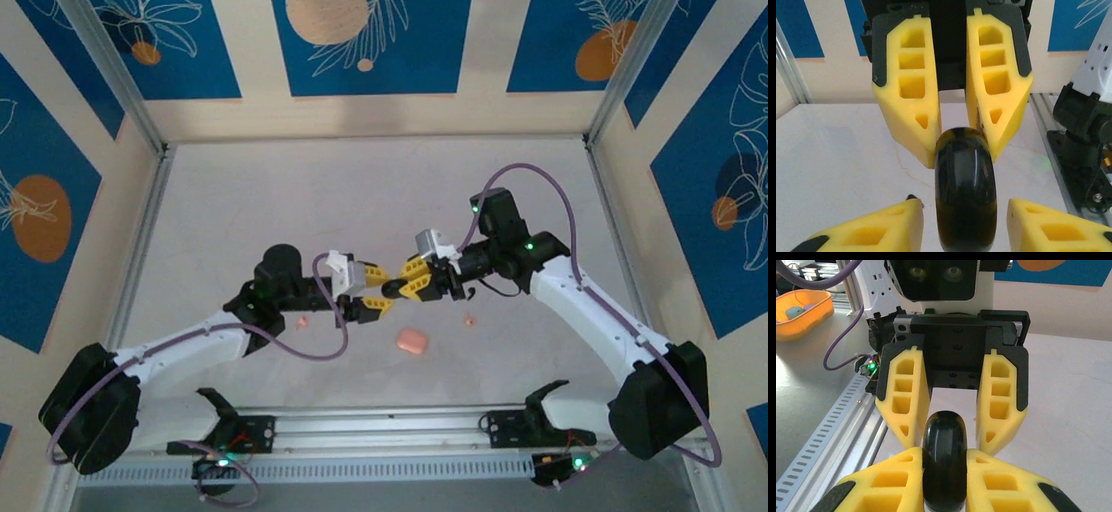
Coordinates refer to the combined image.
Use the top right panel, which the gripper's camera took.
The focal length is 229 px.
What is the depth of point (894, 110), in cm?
8.8
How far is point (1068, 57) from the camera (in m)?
0.623
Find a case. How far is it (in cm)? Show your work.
Position in the image: (965, 201)
Edge pixels: (935, 195), (995, 192)
Apparent size = √((995 − 935)² + (195 − 192)²) = 60 px
Real size ≈ 2.0 cm
Depth = focal length × real size ÷ apparent size = 229 × 2.0 ÷ 60 = 7.6 cm
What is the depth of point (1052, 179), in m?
0.399
